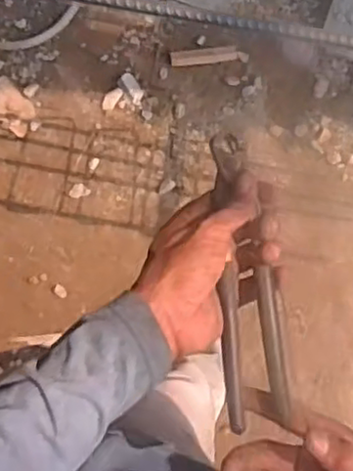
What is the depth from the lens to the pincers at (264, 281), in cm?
51.1
